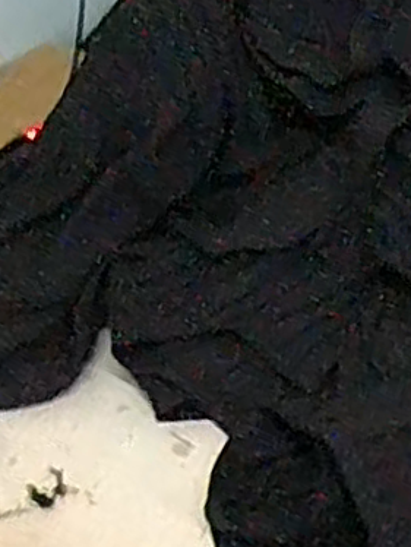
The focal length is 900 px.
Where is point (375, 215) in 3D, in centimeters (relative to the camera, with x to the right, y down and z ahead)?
(10.1, -3.4, 52.8)

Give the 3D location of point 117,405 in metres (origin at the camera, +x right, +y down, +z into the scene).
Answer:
(-0.049, 0.075, 0.522)

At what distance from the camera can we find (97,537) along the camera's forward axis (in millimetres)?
466

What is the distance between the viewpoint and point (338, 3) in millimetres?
655

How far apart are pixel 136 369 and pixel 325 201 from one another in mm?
153

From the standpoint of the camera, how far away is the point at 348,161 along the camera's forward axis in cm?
56.5

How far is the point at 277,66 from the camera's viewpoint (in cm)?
62.7

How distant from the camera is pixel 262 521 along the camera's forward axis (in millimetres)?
436

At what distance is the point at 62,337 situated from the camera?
54.4 centimetres

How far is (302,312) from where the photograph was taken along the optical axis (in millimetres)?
503

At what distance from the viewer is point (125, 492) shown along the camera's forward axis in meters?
0.485

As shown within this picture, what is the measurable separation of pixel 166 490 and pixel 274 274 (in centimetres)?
13.7

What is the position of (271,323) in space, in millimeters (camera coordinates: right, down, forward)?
(37, 28, 506)

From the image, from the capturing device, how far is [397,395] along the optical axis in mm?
446
